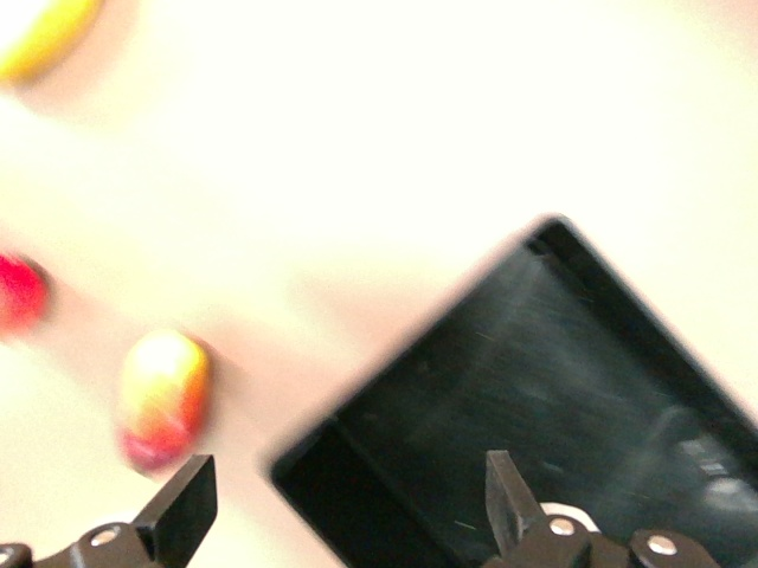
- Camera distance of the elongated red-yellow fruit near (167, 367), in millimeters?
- 371 millimeters
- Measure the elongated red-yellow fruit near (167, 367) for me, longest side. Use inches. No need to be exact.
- 4 inches
